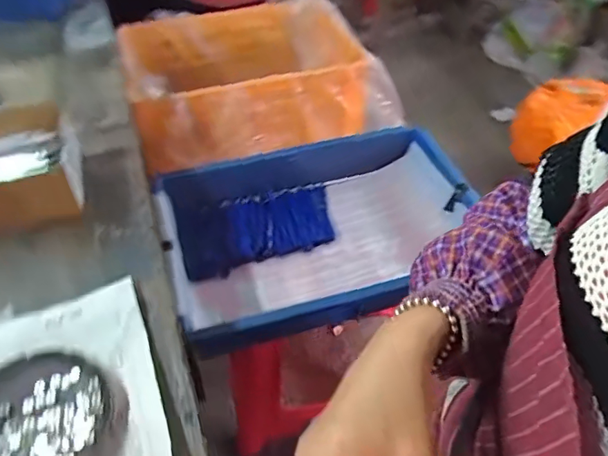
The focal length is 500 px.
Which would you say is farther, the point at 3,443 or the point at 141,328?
the point at 141,328

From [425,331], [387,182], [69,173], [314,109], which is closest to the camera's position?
[425,331]

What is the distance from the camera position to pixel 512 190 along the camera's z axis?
16.04 inches

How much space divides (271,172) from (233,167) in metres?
0.06

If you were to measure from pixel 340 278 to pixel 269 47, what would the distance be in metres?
0.70

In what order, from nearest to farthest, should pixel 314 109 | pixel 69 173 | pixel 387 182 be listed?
pixel 69 173
pixel 387 182
pixel 314 109

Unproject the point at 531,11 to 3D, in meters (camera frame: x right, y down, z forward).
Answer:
(0.757, -0.721, 1.658)

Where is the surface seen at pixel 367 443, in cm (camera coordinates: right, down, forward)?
(3.2, 11.1, 25.6)

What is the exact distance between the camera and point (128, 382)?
0.40 metres

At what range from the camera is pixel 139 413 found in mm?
383

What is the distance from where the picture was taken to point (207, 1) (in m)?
1.08

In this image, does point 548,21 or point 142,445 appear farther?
point 548,21

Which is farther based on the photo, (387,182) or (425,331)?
(387,182)

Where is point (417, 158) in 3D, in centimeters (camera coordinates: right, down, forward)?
(18.0, -11.0, 78.9)

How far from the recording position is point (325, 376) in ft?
3.37

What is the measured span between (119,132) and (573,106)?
1.11 meters

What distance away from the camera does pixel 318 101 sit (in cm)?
97.9

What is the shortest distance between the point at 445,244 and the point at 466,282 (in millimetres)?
40

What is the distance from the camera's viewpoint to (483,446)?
1.228 feet

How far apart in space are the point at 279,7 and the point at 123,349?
2.875 ft

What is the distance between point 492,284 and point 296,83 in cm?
69.1

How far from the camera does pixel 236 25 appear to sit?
40.96 inches

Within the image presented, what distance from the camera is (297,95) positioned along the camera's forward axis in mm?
943
